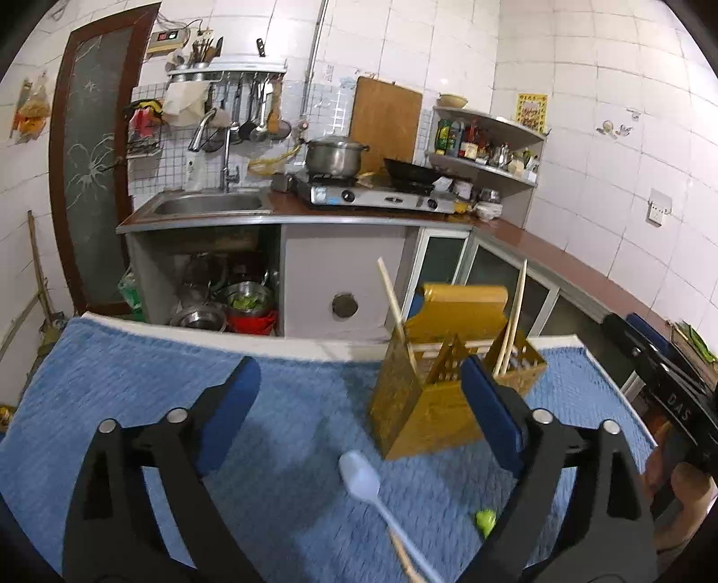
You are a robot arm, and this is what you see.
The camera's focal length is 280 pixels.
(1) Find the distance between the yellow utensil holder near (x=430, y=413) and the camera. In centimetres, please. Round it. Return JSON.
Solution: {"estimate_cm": 20}
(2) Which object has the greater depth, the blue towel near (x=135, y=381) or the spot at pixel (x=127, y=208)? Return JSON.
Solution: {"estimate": "spot at pixel (x=127, y=208)"}
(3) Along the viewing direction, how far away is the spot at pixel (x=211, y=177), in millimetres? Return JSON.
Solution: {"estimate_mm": 1165}
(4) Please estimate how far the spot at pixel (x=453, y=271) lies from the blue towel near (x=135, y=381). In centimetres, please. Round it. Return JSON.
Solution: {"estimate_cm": 139}
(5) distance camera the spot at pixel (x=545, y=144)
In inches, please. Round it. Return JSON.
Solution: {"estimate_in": 50}
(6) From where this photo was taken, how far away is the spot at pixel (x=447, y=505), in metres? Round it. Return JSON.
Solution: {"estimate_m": 0.20}
